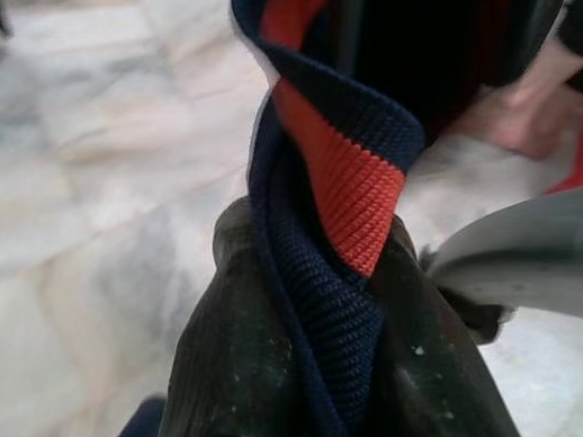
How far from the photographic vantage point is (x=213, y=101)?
3.020 feet

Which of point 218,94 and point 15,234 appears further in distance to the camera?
point 218,94

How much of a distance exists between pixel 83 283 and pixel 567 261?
0.702 metres

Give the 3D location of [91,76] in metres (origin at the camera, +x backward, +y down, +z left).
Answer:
(-0.899, -0.290, 0.406)

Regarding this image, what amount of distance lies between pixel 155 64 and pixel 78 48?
165mm

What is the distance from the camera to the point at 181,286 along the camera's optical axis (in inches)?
30.59

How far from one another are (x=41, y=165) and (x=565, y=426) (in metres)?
1.022

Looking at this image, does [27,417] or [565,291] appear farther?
[27,417]

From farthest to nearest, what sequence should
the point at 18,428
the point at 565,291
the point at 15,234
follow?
the point at 15,234 → the point at 18,428 → the point at 565,291

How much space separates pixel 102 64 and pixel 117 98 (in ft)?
0.307

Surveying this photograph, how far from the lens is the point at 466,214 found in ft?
2.999

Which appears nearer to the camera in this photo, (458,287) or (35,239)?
(458,287)

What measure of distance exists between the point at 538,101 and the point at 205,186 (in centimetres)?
62.0

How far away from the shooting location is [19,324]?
2.365 feet

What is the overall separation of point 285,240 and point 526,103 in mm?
885

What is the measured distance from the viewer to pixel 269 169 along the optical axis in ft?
0.214

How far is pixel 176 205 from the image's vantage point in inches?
32.46

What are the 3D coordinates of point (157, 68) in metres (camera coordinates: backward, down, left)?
(-0.931, -0.315, 0.281)

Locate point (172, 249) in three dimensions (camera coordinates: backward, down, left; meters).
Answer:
(-0.796, 0.054, 0.208)

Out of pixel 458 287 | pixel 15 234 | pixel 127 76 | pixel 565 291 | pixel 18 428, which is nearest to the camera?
pixel 565 291

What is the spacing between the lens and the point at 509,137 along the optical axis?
91.0 cm

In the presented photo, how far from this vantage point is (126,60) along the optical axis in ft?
3.040

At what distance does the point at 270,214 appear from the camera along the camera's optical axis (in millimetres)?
64
